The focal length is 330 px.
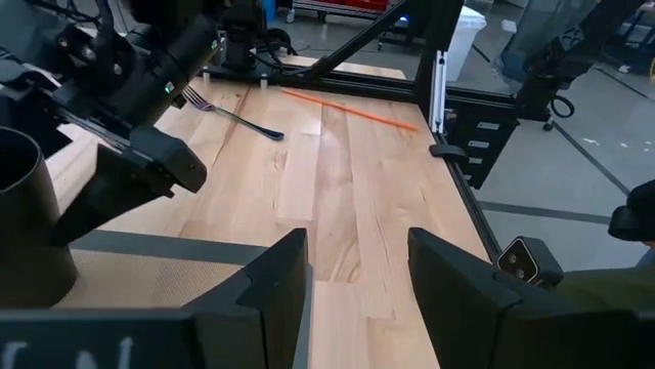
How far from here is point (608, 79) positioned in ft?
13.769

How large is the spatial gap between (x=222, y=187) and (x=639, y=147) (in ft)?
11.740

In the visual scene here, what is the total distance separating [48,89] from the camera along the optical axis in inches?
10.28

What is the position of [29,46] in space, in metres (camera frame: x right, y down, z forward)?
(-0.183, -0.086, 0.200)

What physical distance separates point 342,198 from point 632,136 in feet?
11.977

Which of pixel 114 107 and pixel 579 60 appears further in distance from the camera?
pixel 579 60

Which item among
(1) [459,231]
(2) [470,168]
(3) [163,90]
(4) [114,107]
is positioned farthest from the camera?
(2) [470,168]

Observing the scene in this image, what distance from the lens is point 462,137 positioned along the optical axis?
2.440ft

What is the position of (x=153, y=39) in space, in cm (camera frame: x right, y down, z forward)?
(-14.1, -11.8, 26.2)

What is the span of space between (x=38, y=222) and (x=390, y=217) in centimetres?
33.2

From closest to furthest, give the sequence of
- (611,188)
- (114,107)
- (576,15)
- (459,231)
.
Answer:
1. (114,107)
2. (459,231)
3. (576,15)
4. (611,188)

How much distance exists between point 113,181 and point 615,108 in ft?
14.895

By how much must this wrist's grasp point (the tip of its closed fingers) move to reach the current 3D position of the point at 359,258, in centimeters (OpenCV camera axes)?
(2.1, 5.6, 24.3)

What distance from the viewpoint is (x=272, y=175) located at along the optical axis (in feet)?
1.442

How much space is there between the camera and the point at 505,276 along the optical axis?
0.071 m

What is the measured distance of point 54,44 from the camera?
0.198 m

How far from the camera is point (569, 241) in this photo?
1.649 m

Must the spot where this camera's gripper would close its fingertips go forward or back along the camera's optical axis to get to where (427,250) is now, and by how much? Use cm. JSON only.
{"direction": "back", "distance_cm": 2.2}

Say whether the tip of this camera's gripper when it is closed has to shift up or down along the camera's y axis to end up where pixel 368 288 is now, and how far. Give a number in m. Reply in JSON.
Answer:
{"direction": "down", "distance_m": 0.080}

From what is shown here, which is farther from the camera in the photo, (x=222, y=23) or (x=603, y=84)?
(x=603, y=84)

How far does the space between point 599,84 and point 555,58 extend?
4463 millimetres

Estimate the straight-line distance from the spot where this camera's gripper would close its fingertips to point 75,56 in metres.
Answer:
0.223

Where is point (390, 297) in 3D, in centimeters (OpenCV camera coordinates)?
(5.8, 10.7, 32.0)

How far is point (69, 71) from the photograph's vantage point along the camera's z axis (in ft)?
0.711

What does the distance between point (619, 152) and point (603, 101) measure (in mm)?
1293

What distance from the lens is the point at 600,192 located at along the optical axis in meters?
2.074

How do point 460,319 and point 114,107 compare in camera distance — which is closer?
point 460,319
